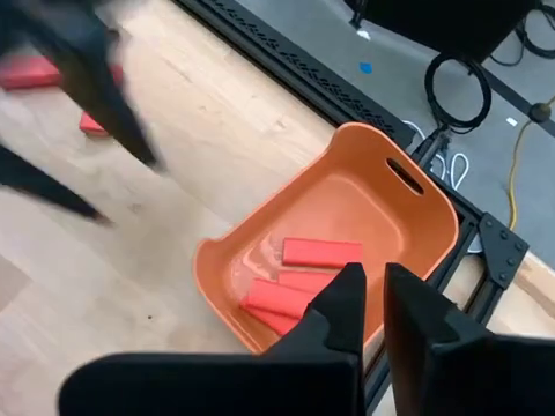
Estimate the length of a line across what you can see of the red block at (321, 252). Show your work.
Real span ≈ 7.5 cm
Edge pixels: (284, 251), (361, 255)
Span in pixels = √((361 - 284)² + (255 - 251)²) = 77 px
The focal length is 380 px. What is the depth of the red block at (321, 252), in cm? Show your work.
Depth = focal length × real span / span in pixels = 380 × 7.5 / 77 = 37.0 cm
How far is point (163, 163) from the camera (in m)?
0.369
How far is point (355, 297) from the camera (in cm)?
8.7
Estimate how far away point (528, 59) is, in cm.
172.5
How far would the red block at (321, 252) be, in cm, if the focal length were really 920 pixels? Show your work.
Depth = focal length × real span / span in pixels = 920 × 7.5 / 77 = 89.6 cm
